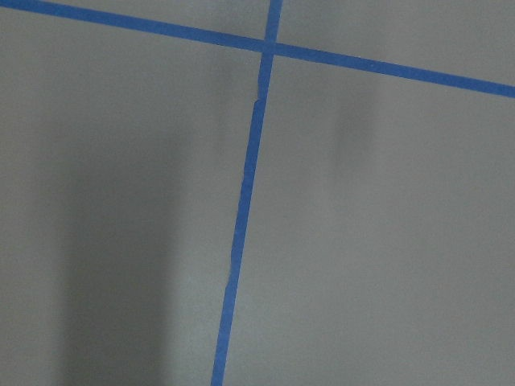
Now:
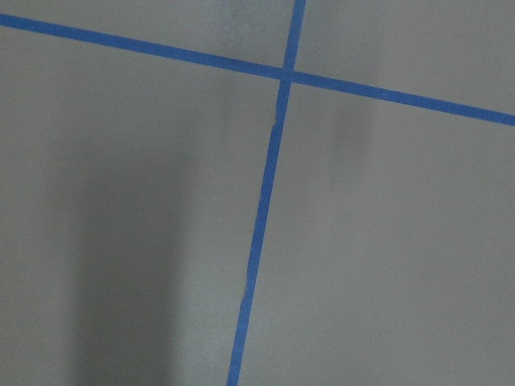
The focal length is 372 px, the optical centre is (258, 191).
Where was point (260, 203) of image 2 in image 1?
[243, 186]
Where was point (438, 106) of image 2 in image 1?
[433, 78]
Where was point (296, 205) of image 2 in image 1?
[282, 188]
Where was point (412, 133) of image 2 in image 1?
[405, 108]
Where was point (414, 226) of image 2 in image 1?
[409, 208]
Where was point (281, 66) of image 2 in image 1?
[262, 37]
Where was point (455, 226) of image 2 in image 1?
[452, 207]
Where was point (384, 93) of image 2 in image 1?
[374, 65]
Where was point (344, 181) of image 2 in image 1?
[333, 161]
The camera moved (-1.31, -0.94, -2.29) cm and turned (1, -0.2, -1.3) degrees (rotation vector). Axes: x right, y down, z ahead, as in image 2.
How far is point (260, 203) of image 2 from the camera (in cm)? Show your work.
Match in image 1: (243, 186)
Lens distortion: small
Without the rotation = (243, 186) rotated by (-1, 0.2, 1.3) degrees = (244, 192)
Shift in x = 244 - 260 = -16 px
Pixels from centre = 244 - 258 = -14 px
Depth = (focal length * move right - pixels from centre * move ahead) / shift = (372 * (-1.31) - (-14) * (-2.29)) / (-16) = (-487.32 - 32.06) / (-16) = -519.38 / (-16) = 32.5 cm
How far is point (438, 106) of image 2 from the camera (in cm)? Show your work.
Match in image 1: (433, 78)
Lens distortion: small
Without the rotation = (433, 78) rotated by (-1, 0.2, 1.3) degrees = (436, 89)
Shift in y = 89 - 106 = -17 px
Pixels from centre = 89 - 191 = -102 px
Depth = (focal length * move down - pixels from centre * move ahead) / shift = (372 * (-0.94) - (-102) * (-2.29)) / (-17) = (-349.68 - 233.58) / (-17) = -583.26 / (-17) = 34.3 cm
